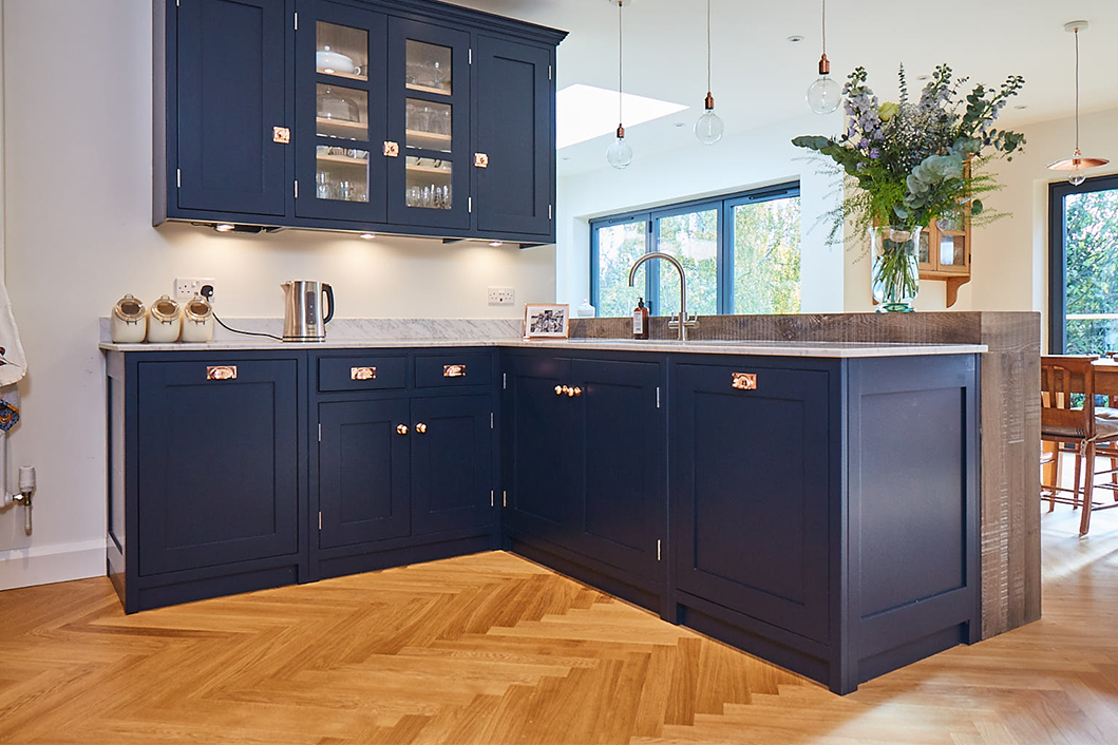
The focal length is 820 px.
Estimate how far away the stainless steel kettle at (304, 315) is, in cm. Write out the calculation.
Edge pixels: (307, 280), (307, 342)
True span ≈ 25.1 cm
Span in the image = 342 - 280 = 62 px
Distance = focal length * true span / span in the image = 820 * 25.1 / 62 = 332.0 cm
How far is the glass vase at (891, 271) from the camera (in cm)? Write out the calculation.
Edge pixels: (888, 226), (888, 312)
True span ≈ 28.0 cm
Span in the image = 312 - 226 = 86 px
Distance = focal length * true span / span in the image = 820 * 28.0 / 86 = 267.0 cm
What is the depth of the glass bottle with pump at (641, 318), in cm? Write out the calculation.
Edge pixels: (641, 297), (640, 339)
True span ≈ 18.0 cm
Span in the image = sqrt((641 - 640)^2 + (339 - 297)^2) = 42 px
Distance = focal length * true span / span in the image = 820 * 18.0 / 42 = 351.4 cm
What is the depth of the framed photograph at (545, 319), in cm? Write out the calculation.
Edge pixels: (524, 321), (568, 321)
True span ≈ 21.6 cm
Span in the image = 568 - 524 = 44 px
Distance = focal length * true span / span in the image = 820 * 21.6 / 44 = 402.5 cm
